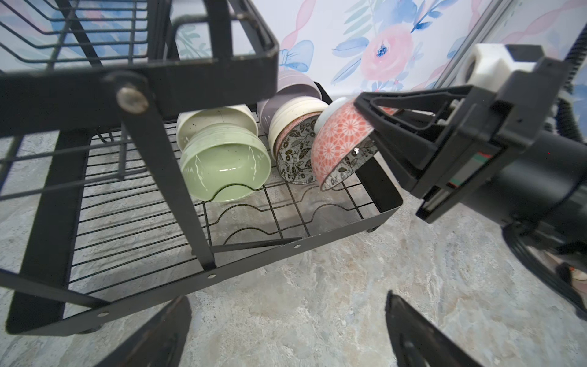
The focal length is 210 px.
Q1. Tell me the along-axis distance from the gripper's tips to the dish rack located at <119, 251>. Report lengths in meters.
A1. 0.138 meters

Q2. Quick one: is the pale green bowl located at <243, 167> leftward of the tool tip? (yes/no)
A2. yes

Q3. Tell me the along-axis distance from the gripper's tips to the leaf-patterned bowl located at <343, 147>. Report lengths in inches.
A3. 4.5 inches

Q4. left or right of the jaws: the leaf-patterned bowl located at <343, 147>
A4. right

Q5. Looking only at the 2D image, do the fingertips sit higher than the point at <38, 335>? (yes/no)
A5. yes

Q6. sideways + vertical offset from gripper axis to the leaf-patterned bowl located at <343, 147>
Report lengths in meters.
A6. 0.048 meters right, 0.035 meters up

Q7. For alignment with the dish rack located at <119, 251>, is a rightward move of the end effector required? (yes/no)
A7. no

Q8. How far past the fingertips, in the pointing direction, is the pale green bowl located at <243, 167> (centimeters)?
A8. 22.0 centimeters

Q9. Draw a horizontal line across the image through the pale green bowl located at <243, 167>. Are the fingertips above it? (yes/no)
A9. no

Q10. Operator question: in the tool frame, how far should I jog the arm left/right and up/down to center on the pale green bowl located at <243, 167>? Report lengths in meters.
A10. 0.068 meters left, 0.025 meters down

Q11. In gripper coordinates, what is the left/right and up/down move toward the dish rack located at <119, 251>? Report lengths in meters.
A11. 0.219 meters left, 0.100 meters down

